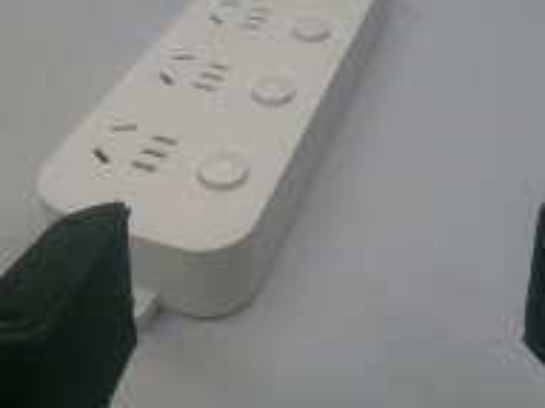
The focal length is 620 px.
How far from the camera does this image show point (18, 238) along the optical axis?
0.661 feet

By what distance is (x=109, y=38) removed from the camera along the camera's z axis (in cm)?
28.3

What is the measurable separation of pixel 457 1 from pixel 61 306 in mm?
298

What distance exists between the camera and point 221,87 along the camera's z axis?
0.684 feet

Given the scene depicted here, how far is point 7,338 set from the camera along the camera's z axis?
2.60 inches

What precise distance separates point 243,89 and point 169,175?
0.046m

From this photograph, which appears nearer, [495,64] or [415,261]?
[415,261]

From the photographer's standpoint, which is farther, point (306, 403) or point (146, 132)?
point (146, 132)

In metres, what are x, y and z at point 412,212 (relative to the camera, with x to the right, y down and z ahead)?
(0.049, 0.003, 0.217)

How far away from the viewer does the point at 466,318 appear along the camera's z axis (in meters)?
0.188

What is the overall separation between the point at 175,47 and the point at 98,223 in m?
0.146

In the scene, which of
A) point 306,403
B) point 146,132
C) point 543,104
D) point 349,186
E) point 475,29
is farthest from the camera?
point 475,29

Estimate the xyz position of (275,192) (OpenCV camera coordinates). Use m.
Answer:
(0.001, -0.003, 0.180)

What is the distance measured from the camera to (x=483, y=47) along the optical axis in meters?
0.291

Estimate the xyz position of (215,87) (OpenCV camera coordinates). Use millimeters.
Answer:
(-19, -39, 208)

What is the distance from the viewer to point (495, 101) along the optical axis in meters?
0.263

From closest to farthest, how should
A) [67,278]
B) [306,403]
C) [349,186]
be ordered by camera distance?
1. [67,278]
2. [306,403]
3. [349,186]

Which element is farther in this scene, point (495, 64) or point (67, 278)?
point (495, 64)

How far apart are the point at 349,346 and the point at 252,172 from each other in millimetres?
58

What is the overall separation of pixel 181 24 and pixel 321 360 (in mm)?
136

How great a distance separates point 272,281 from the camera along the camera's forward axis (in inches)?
7.64

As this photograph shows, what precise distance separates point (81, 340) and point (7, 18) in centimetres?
25.9

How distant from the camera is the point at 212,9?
0.243 metres
